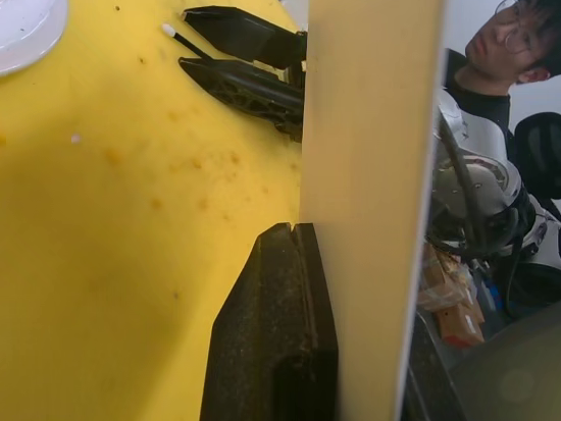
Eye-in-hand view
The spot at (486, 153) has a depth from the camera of 27 centimeters.
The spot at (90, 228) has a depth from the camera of 13 centimeters.
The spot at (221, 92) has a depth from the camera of 21 centimeters.
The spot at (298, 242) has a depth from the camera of 8 centimeters.
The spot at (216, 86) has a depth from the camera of 21 centimeters.
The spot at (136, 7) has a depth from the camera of 20 centimeters.
